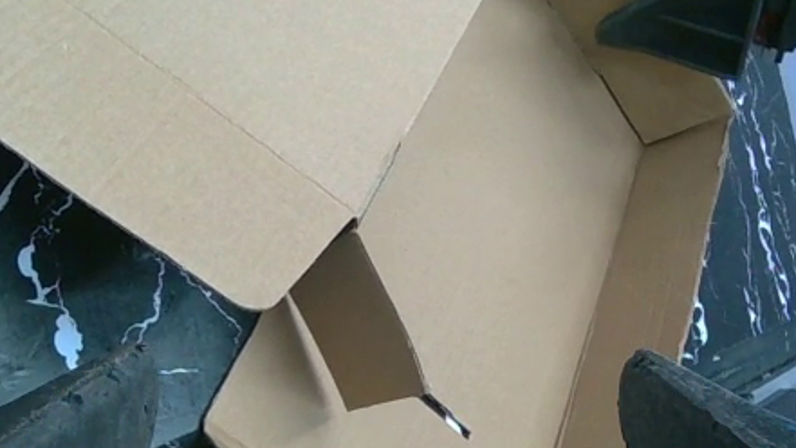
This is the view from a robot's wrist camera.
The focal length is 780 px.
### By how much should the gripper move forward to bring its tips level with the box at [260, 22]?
0.143 meters.

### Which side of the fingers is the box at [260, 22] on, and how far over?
About 0.042 meters to the left.

